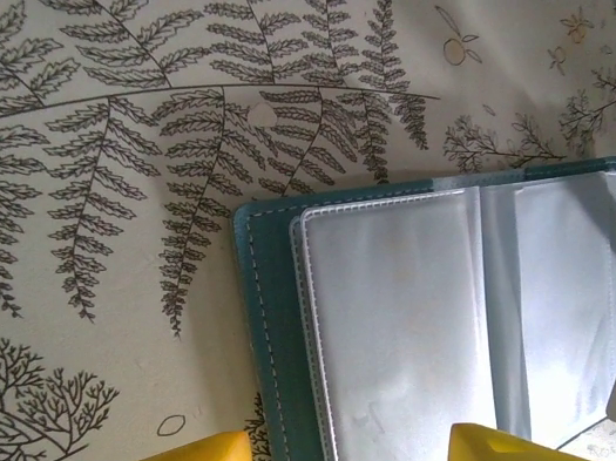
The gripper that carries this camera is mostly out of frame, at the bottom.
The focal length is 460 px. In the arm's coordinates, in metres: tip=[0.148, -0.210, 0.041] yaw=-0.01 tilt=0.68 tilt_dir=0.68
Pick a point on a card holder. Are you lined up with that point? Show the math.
Card holder: pixel (432, 352)
Spot straight below the gripper: (303, 420)
Offset right in the picture ≈ 0.038 m
Offset up in the picture ≈ 0.013 m
Picture right, in the arm's axes = (cos(yaw), sin(yaw)) = (cos(-0.01), sin(-0.01)) = (1.000, -0.010)
Picture up, in the arm's axes = (-sin(yaw), cos(yaw)) = (0.010, 1.000)
Move = offset right × picture right + offset up × picture up = 0.038 × (1.000, -0.010) + 0.013 × (0.010, 1.000) = (0.038, 0.013) m
Target = tip + move = (0.148, -0.210) + (0.038, 0.013) = (0.186, -0.197) m
Distance to move = √(0.038² + 0.013²) = 0.040 m
Lined up (within 0.02 m)? 0.040 ≥ 0.02, so no
